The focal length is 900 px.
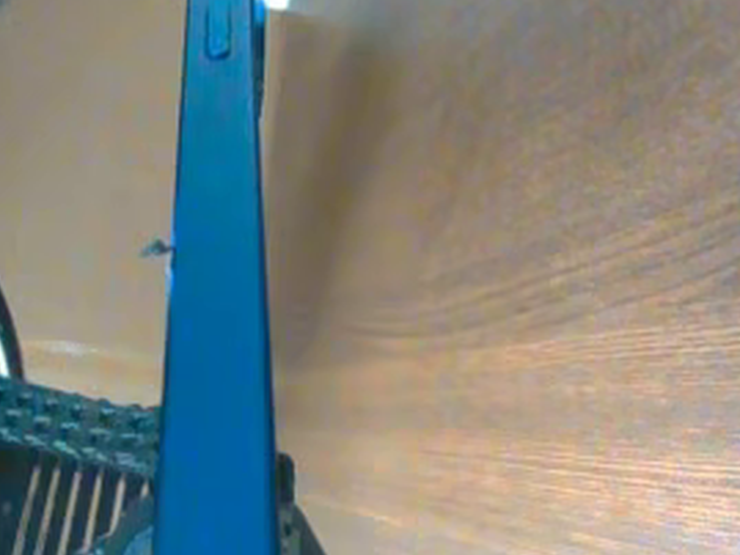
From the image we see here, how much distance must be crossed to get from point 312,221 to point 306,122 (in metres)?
0.118

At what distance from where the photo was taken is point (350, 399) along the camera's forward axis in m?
0.630

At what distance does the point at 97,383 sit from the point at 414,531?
400 millimetres

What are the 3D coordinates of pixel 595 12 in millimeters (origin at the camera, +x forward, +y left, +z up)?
(421, -102, 122)

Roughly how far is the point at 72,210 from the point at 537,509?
0.567 metres

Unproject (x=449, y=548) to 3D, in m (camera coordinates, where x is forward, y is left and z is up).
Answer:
(0.474, -0.038, -0.137)

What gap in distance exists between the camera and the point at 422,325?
544 millimetres

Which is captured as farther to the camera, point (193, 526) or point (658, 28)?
point (658, 28)

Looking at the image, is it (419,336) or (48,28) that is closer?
(419,336)

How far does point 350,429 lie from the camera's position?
0.622 meters

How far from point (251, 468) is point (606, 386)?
0.324 m

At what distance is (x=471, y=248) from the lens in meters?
0.499

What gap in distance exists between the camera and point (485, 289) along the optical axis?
479 mm

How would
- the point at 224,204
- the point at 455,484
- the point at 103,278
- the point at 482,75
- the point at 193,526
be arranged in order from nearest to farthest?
the point at 193,526
the point at 224,204
the point at 455,484
the point at 482,75
the point at 103,278

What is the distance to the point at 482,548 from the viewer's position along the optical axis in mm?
446

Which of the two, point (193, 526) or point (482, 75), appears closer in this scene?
point (193, 526)

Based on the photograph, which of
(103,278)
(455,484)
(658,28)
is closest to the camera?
(658,28)

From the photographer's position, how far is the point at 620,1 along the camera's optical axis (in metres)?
0.404

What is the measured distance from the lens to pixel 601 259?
39.3 centimetres

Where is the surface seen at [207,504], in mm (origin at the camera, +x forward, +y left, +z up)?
(69, 13, -17)

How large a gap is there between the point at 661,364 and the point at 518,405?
0.096 metres

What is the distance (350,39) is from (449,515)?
0.427 metres

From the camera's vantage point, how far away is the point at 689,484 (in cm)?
32.8
